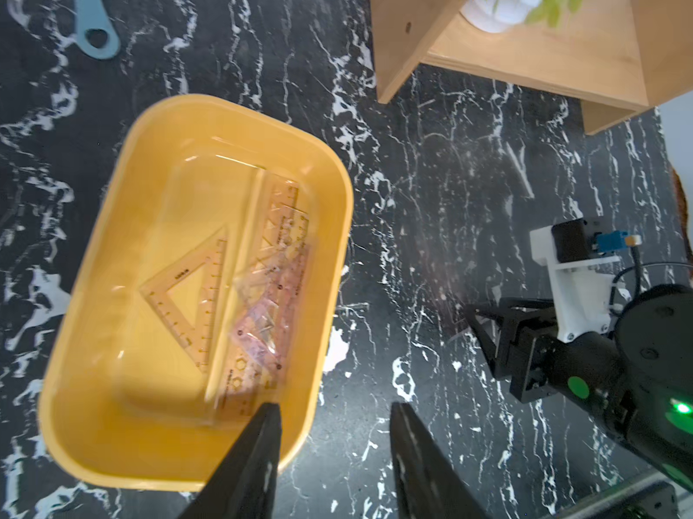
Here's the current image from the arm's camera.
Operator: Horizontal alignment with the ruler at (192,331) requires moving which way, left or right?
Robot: left
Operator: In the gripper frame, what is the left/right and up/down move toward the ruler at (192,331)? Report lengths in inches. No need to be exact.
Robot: left: 5 inches; down: 3 inches
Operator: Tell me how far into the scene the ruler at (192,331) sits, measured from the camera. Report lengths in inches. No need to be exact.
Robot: 10 inches
